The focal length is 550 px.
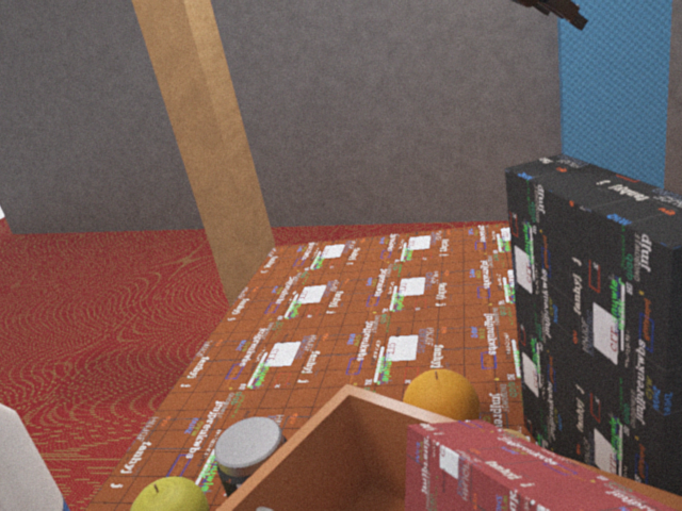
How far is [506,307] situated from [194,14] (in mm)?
1097

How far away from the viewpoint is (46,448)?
195.1 centimetres

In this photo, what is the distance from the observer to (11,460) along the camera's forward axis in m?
0.36

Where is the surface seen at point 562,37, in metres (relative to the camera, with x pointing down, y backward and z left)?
(-0.958, -2.409, -0.973)

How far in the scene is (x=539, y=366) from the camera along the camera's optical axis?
1.694 feet

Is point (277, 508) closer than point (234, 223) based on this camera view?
Yes

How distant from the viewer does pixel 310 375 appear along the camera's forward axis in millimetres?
762

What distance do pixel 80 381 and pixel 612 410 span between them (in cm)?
234.8

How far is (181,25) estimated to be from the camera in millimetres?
1381

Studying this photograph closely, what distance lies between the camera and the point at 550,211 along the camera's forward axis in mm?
421

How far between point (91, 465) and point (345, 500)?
159.8 cm

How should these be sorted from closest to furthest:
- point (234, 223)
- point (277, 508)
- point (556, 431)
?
1. point (277, 508)
2. point (556, 431)
3. point (234, 223)

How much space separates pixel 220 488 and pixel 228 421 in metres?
0.11

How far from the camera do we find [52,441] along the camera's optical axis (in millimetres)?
1983

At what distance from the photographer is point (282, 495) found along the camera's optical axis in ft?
1.52

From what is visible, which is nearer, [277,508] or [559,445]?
[277,508]

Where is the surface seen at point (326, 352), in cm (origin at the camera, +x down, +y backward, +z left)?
(14.3, -80.5, 2.1)

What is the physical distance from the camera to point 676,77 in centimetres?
238.3

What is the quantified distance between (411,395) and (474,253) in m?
0.48

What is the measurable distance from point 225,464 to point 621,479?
1.064ft

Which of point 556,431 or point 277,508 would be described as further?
point 556,431

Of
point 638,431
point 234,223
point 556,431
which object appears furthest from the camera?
point 234,223

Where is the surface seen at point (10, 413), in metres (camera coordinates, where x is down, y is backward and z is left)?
(0.110, -0.383, 0.229)
